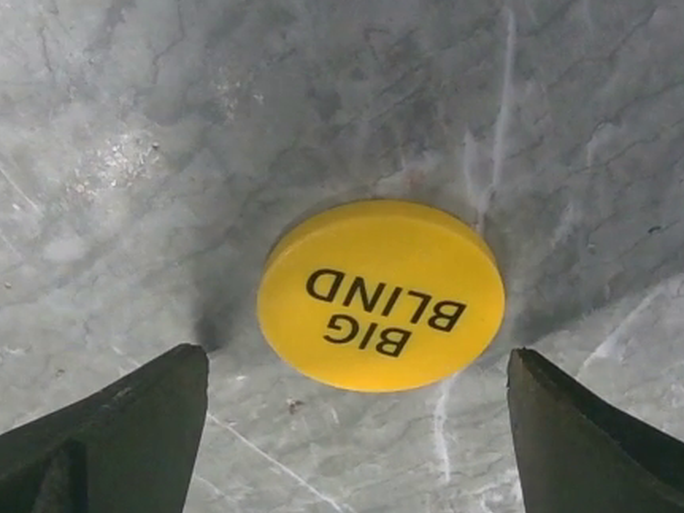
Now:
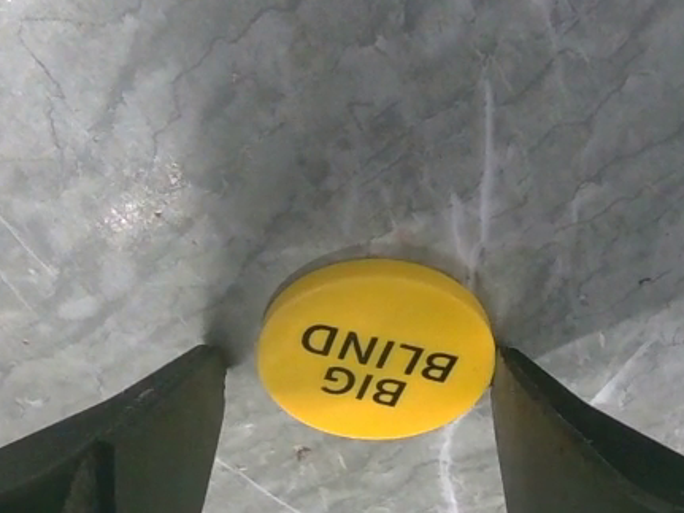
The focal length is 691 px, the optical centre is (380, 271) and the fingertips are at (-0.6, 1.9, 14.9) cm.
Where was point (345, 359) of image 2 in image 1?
[350, 306]
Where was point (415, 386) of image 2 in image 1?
[419, 336]
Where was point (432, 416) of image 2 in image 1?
[434, 368]
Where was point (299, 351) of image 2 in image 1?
[302, 297]
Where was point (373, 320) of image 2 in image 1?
[381, 264]
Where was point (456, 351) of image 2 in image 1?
[464, 299]
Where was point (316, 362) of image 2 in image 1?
[320, 309]
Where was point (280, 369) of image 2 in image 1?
[281, 316]
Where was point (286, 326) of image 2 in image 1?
[290, 270]
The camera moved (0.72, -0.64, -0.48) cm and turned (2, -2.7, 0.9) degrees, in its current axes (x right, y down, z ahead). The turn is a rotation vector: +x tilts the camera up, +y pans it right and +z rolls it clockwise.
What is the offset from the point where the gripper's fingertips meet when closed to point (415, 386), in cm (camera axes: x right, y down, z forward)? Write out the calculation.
In image 1: (419, 336)
Lens distortion: small
With the camera's turn undone = (419, 336) rotated by (-2, 2.7, -0.9) degrees = (453, 360)
Parallax in x = 453 - 415 = 38 px
Pixels from centre = 453 - 380 = 73 px
Depth = (focal length * move right - pixels from centre * move ahead) / parallax = (691 * 0.72 - 73 * (-0.48)) / 38 = (497.52 - (-35.04)) / 38 = 532.56 / 38 = 14.0 cm
Right of the camera = (x - centre x) * depth / focal length = (415 - 380) * 14.0 / 691 = 0.7 cm
Down from the camera = (y - centre y) * depth / focal length = (386 - 271) * 14.0 / 691 = 2.3 cm
Offset = (right, down, depth) - fingertips = (0.7, 2.3, 14.0) - (-0.6, 1.9, 14.9) = (1.3, 0.4, -0.9) cm
Between the fingers? yes
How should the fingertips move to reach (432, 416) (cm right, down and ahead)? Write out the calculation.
In image 1: (434, 368)
Lens distortion: small
With the camera's turn undone = (434, 368) rotated by (-2, 2.7, -0.9) degrees = (469, 392)
Parallax in x = 469 - 432 = 37 px
Pixels from centre = 469 - 380 = 89 px
Depth = (focal length * move right - pixels from centre * move ahead) / parallax = (691 * 0.72 - 89 * (-0.48)) / 37 = (497.52 - (-42.72)) / 37 = 540.24 / 37 = 14.6 cm
Right of the camera = (x - centre x) * depth / focal length = (432 - 380) * 14.6 / 691 = 1.1 cm
Down from the camera = (y - centre y) * depth / focal length = (416 - 271) * 14.6 / 691 = 3.1 cm
Offset = (right, down, depth) - fingertips = (1.1, 3.1, 14.6) - (-0.6, 1.9, 14.9) = (1.7, 1.2, -0.3) cm
Between the fingers? yes
